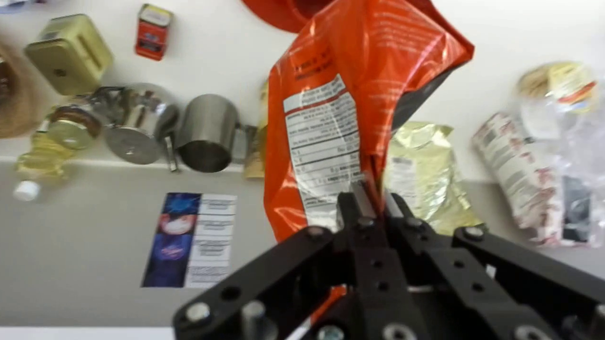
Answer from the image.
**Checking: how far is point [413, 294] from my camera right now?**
94 millimetres

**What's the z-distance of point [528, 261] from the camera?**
106 millimetres

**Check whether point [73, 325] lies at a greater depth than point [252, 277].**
yes

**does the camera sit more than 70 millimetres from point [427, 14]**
yes

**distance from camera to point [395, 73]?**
141 millimetres

